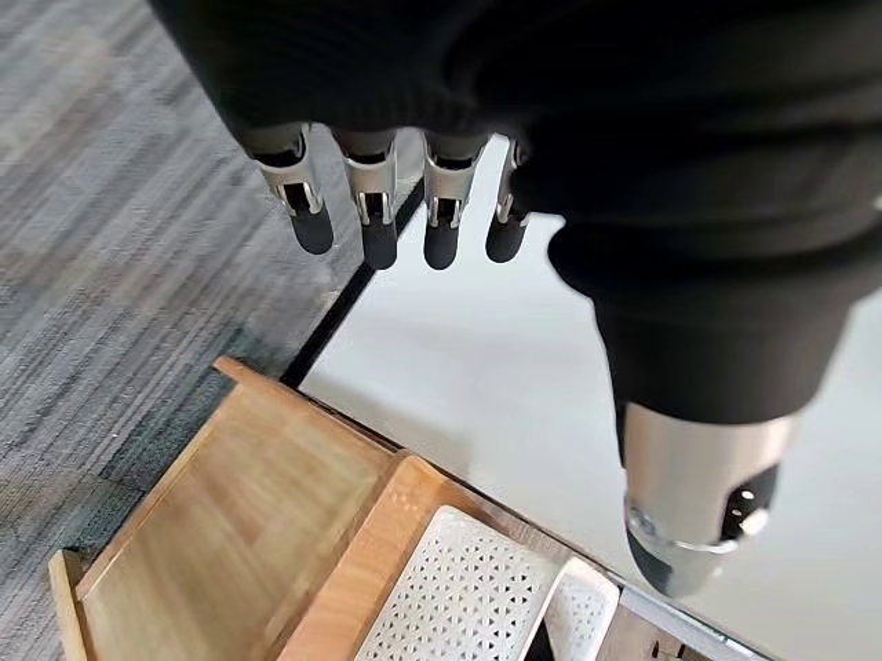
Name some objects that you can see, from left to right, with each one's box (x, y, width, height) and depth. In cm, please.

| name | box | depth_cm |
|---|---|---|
| wooden tray | [50, 358, 343, 303] | 44.7 |
| white perforated basket | [357, 507, 262, 154] | 38.7 |

